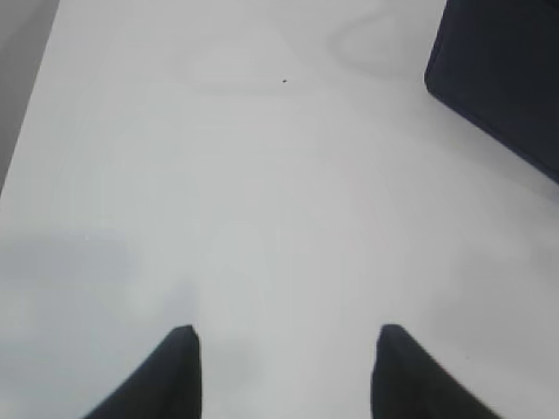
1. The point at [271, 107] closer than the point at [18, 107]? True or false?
true
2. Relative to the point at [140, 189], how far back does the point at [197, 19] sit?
138 millimetres
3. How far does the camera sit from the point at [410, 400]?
90 millimetres
